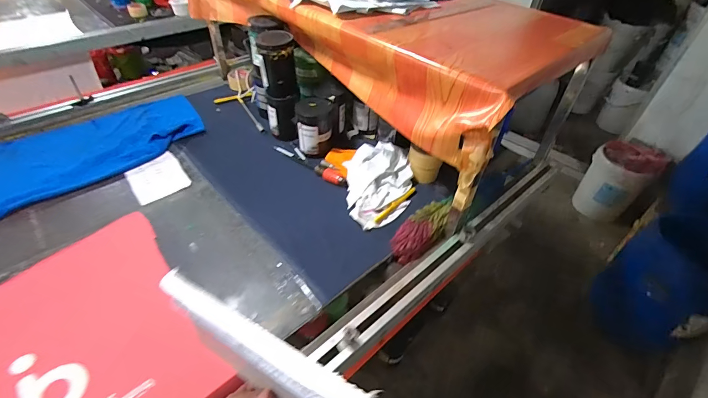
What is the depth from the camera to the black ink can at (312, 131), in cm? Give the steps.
Opposite edges: (314, 97), (314, 157)
Actual span parallel to the image plane ≈ 19.1 cm
Apparent span = 157 - 97 = 60 px
Focal length ≈ 350 px
Depth = focal length * actual span / apparent span = 350 * 19.1 / 60 = 111.4 cm
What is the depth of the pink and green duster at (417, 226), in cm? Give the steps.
Opposite edges: (392, 254), (452, 201)
Actual span parallel to the image plane ≈ 20.5 cm
Apparent span = sqrt((452 - 392)^2 + (254 - 201)^2) = 80 px
Depth = focal length * actual span / apparent span = 350 * 20.5 / 80 = 89.7 cm
